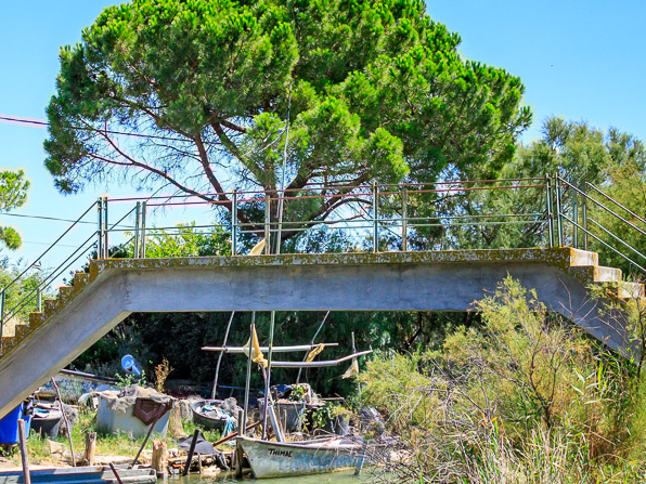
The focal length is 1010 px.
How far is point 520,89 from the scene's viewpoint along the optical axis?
35883 millimetres

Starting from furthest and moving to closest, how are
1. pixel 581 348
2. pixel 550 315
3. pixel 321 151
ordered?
1. pixel 321 151
2. pixel 550 315
3. pixel 581 348

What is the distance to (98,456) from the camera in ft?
80.8

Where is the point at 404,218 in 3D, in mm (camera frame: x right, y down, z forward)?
(1351, -390, 17540)

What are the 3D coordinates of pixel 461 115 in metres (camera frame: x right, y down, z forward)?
(4.32, -4.01, 33.56)

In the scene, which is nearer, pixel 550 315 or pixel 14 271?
pixel 550 315

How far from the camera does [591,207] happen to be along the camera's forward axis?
22.2m

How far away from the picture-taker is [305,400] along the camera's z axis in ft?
97.7

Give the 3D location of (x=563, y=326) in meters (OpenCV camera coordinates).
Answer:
(3.58, 1.30, 15.82)

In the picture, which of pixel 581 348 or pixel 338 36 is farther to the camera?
pixel 338 36

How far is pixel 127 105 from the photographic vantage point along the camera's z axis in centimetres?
3302

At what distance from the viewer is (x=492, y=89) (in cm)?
3534

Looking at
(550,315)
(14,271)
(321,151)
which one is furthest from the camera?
(14,271)

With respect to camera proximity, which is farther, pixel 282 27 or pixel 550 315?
pixel 282 27

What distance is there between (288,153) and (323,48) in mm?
4329

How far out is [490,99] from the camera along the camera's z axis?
3495 centimetres

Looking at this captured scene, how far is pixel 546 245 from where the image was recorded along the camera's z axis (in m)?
16.8

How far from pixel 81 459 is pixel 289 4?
1721 cm

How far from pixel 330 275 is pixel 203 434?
13.1 m

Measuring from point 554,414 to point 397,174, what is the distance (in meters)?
18.6

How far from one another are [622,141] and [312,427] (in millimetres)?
19029

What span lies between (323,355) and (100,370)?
8.26 m

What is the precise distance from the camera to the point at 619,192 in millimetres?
21418
